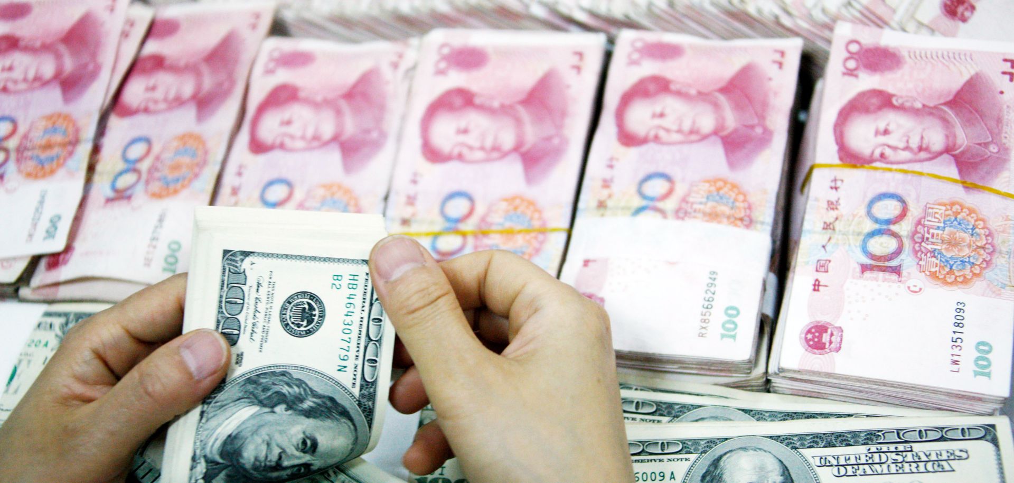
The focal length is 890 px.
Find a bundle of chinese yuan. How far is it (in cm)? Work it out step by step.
Position in the image: (685, 198)
Edges: (664, 368), (704, 39)
Span in pixels = √((704 - 664)² + (368 - 39)²) = 331 px
True span ≈ 14.2 cm
Depth = focal length × true span / span in pixels = 890 × 14.2 / 331 = 38.2 cm
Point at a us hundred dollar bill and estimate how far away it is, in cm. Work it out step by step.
Position in the image: (744, 407)
Edges: (622, 407), (957, 413)
Span in pixels = √((957 - 622)² + (413 - 407)²) = 335 px
True span ≈ 13.2 cm
Depth = focal length × true span / span in pixels = 890 × 13.2 / 335 = 35.1 cm
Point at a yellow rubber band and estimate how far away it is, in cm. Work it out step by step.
Position in the image: (492, 230)
Edges: (398, 232), (569, 228)
Span in pixels = √((569 - 398)² + (232 - 228)²) = 171 px
True span ≈ 7.6 cm
Depth = focal length × true span / span in pixels = 890 × 7.6 / 171 = 39.6 cm
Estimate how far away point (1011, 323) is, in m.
0.338
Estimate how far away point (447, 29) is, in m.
0.449
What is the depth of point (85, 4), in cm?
47.1
